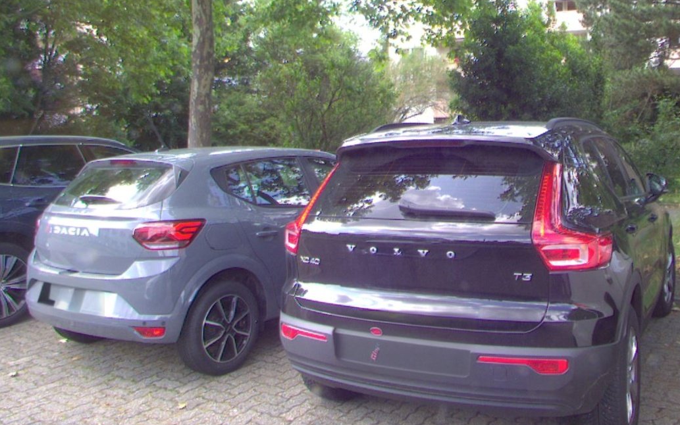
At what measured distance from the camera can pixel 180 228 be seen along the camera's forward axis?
4.34 metres

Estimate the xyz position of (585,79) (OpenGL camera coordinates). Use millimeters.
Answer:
(5678, 2946, -14250)

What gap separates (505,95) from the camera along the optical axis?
14.6 m

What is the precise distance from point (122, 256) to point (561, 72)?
14475 millimetres

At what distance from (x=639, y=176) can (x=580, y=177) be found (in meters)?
2.05

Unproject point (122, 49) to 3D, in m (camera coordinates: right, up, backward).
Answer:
(-7.84, 5.77, -24.19)

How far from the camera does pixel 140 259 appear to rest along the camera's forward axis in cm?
426

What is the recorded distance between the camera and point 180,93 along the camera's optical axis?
34460 mm

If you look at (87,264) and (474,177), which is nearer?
(474,177)

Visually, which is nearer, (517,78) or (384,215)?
(384,215)

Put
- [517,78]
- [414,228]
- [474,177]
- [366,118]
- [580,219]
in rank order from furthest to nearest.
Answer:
[366,118] → [517,78] → [474,177] → [414,228] → [580,219]

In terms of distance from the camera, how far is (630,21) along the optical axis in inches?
886

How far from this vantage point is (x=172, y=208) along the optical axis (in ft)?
14.3

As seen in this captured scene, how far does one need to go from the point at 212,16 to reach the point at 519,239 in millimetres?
11648

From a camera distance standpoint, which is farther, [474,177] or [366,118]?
[366,118]

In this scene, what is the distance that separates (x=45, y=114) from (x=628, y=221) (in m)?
30.3

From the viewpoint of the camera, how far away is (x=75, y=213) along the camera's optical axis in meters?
4.58

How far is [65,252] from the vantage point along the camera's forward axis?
15.2 ft

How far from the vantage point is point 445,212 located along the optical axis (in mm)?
2836

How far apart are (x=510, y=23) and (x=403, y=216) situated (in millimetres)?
13046

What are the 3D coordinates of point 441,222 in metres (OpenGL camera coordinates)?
(0.46, -0.04, -2.86)

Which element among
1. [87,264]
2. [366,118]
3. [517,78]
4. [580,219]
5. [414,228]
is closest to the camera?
[580,219]

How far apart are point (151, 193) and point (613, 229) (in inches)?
117
